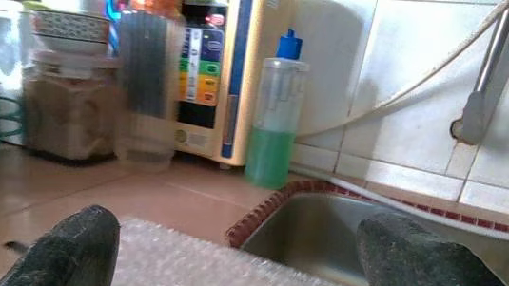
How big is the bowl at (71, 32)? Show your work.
Actual size ~ 9.5 cm
Opposite edges: (32, 28), (108, 36)
Size in pixels = sqrt((108 - 32)**2 + (36 - 28)**2) = 76 px
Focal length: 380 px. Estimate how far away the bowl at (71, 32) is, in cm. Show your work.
Depth = focal length * actual size / size in pixels = 380 * 9.5 / 76 = 47.5 cm
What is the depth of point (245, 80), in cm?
52.3
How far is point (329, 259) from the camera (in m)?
0.621
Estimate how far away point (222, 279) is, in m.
0.288
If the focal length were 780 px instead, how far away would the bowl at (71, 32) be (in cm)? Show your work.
Depth = focal length * actual size / size in pixels = 780 * 9.5 / 76 = 97.5 cm
